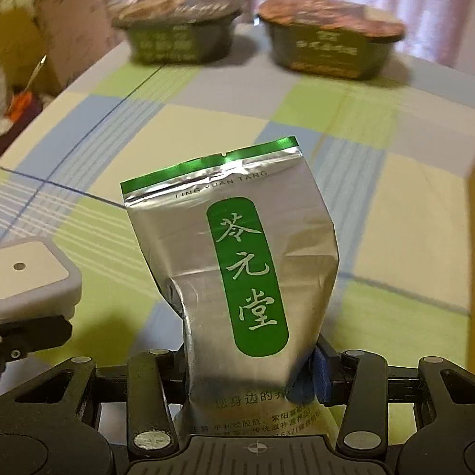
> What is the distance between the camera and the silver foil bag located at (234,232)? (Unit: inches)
4.6 inches
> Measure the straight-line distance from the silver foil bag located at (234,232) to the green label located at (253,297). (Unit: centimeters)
2.2 centimeters
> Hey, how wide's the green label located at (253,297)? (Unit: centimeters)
1.7 centimeters
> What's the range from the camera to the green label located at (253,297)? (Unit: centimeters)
10.9 centimeters
